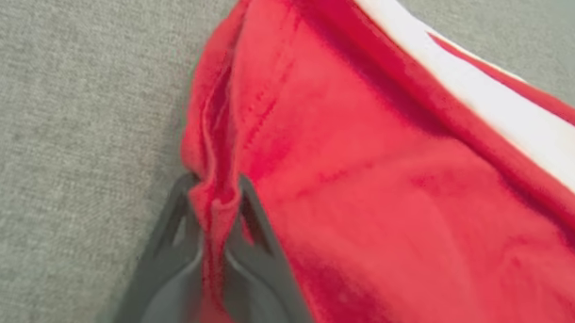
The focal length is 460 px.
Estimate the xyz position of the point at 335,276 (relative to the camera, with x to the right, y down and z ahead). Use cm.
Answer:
(1.1, 2.6, 10.9)

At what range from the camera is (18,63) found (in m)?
0.113

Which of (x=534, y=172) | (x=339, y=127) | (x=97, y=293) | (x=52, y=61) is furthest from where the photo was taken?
(x=534, y=172)

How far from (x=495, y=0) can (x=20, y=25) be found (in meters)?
0.246

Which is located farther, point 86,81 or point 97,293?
point 86,81

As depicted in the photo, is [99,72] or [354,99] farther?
[354,99]

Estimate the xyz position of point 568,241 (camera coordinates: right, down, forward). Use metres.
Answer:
(0.092, 0.027, 0.170)

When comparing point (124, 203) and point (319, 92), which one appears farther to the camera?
point (319, 92)

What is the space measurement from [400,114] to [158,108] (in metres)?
0.083

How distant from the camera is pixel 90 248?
0.331 feet

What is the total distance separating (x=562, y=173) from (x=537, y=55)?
9.8 cm

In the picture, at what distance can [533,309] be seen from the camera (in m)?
0.147

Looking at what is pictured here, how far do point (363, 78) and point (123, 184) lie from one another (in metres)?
0.094

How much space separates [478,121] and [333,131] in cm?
5.5

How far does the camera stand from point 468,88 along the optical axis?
0.577ft

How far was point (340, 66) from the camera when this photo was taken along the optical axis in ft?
0.544

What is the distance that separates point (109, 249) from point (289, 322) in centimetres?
5.4

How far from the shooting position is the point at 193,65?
0.141 m

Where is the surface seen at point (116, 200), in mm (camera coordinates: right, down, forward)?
(-42, 10, 109)

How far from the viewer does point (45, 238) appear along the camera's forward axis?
3.82 inches

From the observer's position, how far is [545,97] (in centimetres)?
20.3

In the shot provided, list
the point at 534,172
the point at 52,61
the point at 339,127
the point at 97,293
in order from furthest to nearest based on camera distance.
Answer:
the point at 534,172 > the point at 339,127 > the point at 52,61 > the point at 97,293

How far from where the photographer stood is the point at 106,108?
12.0cm
